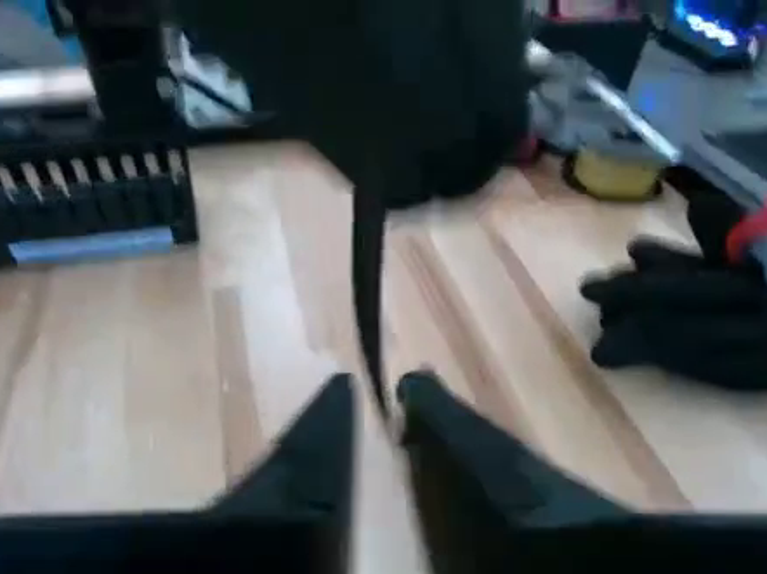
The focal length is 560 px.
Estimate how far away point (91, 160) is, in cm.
32.6
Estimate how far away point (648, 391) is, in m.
0.26
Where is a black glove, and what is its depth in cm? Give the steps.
Position in the image: (696, 319)
Opposite edges: (614, 367), (763, 274)
Apparent span = √((763 - 614)² + (367 - 274)²) = 176 px
True span ≈ 7.2 cm
Depth = focal length × true span / apparent span = 560 × 7.2 / 176 = 22.9 cm
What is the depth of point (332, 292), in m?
0.32
